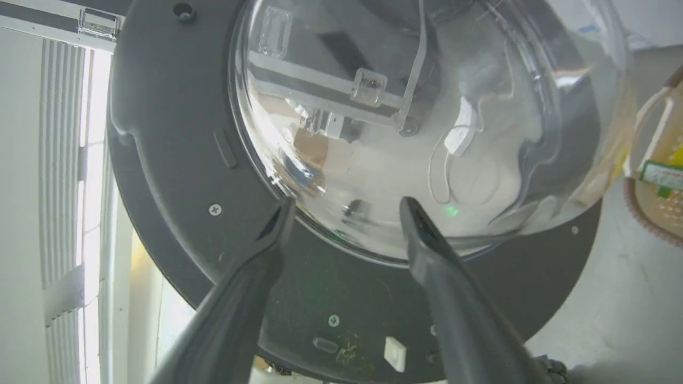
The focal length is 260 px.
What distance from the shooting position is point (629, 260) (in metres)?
0.406

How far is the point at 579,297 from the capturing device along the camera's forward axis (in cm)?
47.4

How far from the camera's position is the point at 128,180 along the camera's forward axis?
14.4 cm
